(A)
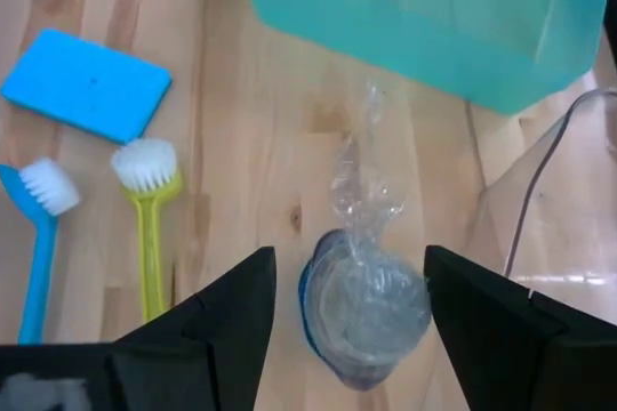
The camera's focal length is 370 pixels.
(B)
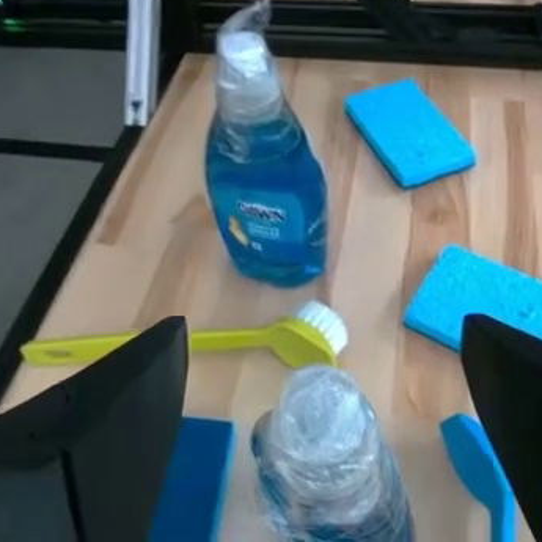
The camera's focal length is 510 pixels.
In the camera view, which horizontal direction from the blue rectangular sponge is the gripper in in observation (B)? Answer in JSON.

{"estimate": "left"}

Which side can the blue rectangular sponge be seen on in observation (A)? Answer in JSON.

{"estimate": "left"}

